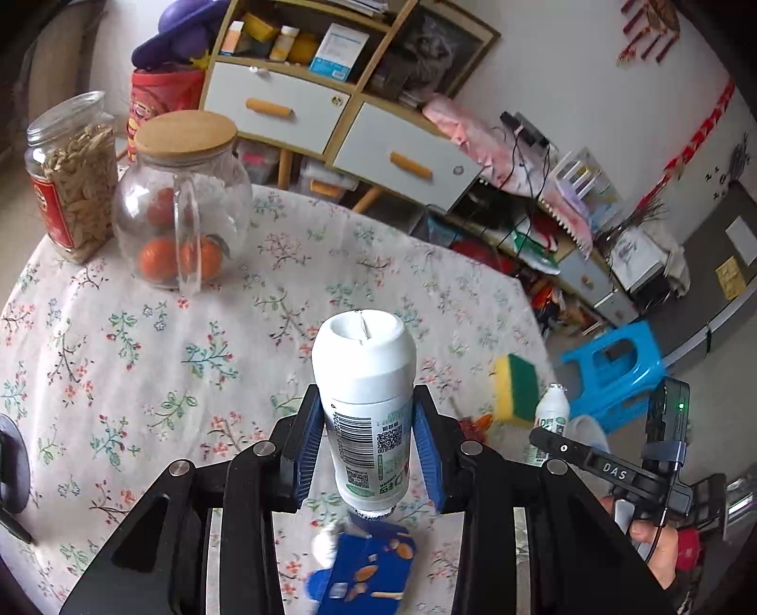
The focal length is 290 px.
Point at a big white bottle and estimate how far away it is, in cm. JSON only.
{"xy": [364, 351], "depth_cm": 8.6}
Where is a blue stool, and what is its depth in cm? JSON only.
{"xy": [613, 383], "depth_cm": 91.2}
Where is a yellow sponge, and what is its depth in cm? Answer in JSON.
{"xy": [516, 385], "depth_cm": 34.8}
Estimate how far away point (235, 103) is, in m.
0.567
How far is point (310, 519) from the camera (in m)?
0.188
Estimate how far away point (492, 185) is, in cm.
80.1
